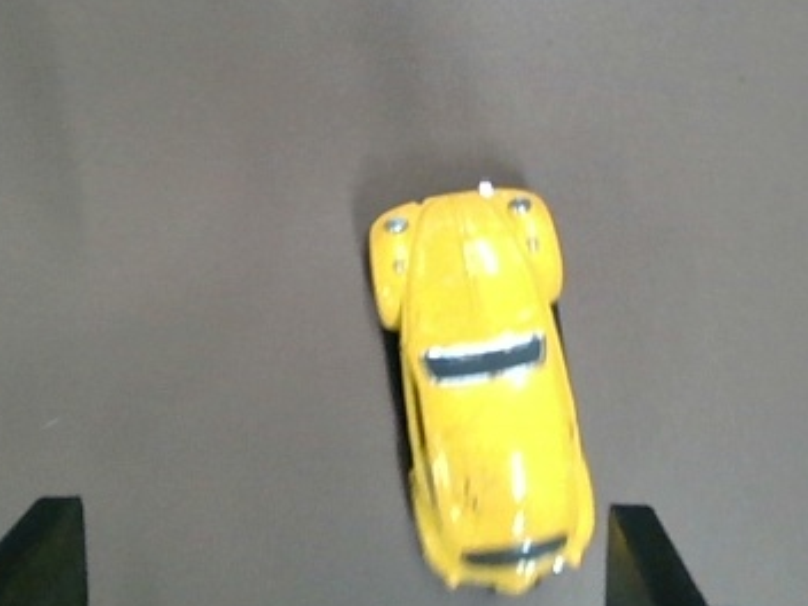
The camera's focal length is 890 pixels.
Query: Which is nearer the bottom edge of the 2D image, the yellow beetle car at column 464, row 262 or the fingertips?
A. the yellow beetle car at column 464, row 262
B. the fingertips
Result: B
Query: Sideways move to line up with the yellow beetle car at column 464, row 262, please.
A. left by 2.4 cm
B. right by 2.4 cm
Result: B
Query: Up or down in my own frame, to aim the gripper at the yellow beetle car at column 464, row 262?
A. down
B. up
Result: B
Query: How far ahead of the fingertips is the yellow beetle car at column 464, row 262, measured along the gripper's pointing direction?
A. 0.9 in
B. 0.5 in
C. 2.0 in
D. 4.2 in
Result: C
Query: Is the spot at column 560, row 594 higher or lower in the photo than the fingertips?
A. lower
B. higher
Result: A
